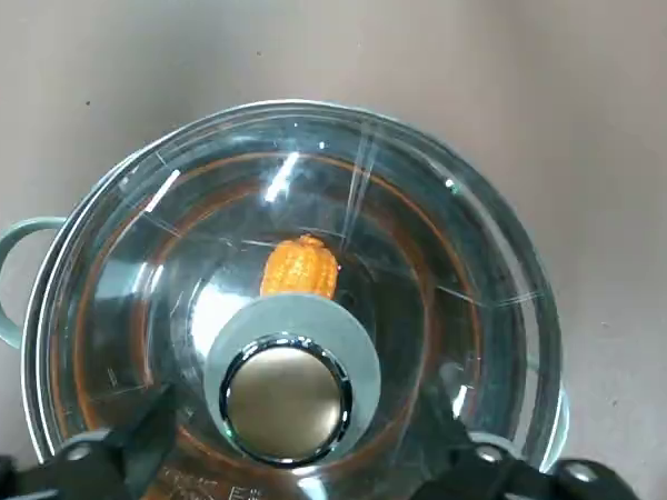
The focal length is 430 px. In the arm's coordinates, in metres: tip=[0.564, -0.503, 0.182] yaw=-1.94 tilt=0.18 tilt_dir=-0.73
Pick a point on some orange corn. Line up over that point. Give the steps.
Orange corn: pixel (300, 266)
Spot straight below the gripper: (300, 392)
Offset right in the image ≈ -0.001 m
Offset up in the image ≈ 0.047 m
Image right, in the arm's axes = (cos(yaw), sin(yaw)) = (cos(-1.94), sin(-1.94)) = (-0.361, -0.933)
Image up, in the arm's axes = (-sin(yaw), cos(yaw)) = (0.933, -0.361)
Move = offset right × image right + offset up × image up = -0.001 × (-0.361, -0.933) + 0.047 × (0.933, -0.361) = (0.044, -0.016) m
Target = tip + move = (0.564, -0.503) + (0.044, -0.016) = (0.608, -0.519) m
Length of the move = √(0.044² + (-0.016)²) = 0.047 m
Lined up already (within 0.02 m)? 0.047 ≥ 0.02, so no
